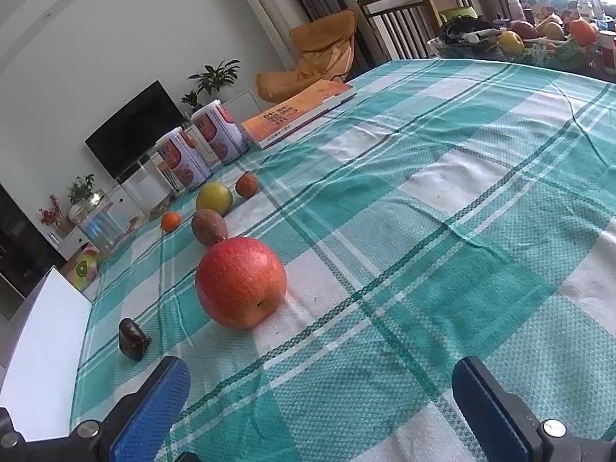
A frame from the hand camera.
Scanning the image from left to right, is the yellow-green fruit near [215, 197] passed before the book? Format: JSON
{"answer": "yes"}
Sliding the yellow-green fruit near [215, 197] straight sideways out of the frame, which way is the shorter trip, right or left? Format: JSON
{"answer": "left"}
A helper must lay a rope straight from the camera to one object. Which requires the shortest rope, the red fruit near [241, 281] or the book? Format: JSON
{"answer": "the red fruit"}
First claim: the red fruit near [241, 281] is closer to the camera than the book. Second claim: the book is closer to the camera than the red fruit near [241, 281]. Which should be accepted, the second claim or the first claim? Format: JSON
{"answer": "the first claim"}
